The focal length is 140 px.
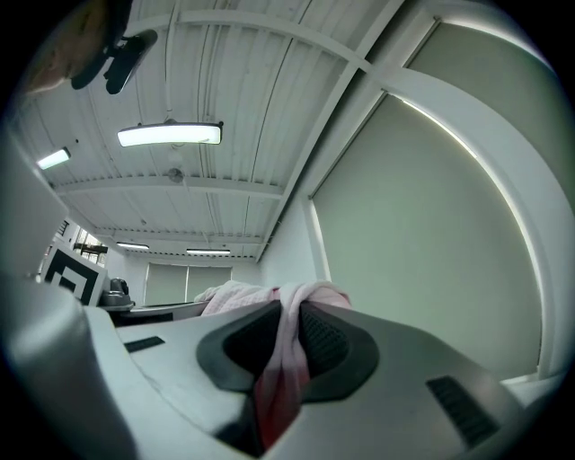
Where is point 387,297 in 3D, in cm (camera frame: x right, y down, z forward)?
(72.0, 46.6, 79.9)

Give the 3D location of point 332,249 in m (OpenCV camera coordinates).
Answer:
(0.498, 0.177, 1.466)

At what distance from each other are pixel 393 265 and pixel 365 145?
1.072 metres

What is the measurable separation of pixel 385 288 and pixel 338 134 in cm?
146.3

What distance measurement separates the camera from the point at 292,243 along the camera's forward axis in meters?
2.155

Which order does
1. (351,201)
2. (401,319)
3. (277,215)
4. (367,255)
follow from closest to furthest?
(401,319)
(367,255)
(351,201)
(277,215)

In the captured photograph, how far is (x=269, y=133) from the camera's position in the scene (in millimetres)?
1369

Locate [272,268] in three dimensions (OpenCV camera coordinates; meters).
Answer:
(-0.386, 0.864, 3.302)

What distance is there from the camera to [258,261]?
196.46 inches

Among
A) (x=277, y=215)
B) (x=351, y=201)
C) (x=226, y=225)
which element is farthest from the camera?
(x=226, y=225)

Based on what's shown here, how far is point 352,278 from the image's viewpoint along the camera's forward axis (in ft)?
3.780

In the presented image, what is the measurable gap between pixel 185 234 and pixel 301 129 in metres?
3.569

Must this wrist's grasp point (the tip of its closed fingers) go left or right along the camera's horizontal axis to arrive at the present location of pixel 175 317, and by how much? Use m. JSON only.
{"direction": "left", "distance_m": 0.097}

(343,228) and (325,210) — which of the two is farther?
(325,210)

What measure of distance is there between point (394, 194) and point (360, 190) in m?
0.347

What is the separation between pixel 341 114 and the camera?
3.428 feet

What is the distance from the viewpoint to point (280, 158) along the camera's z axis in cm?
171.2

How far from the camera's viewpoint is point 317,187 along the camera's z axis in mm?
1798

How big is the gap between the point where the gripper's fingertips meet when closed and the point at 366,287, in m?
1.176

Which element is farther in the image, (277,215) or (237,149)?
(277,215)

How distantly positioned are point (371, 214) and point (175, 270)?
5776 mm

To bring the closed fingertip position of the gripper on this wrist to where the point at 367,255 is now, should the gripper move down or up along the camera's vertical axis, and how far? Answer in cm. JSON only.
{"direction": "down", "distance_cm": 13.1}

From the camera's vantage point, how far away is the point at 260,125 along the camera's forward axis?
1.267 metres

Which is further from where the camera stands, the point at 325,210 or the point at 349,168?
the point at 325,210

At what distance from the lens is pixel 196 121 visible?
1.056 meters

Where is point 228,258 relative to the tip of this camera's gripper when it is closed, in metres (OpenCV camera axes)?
(-2.179, 0.859, 4.603)

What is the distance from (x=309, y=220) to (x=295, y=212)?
39.5 cm
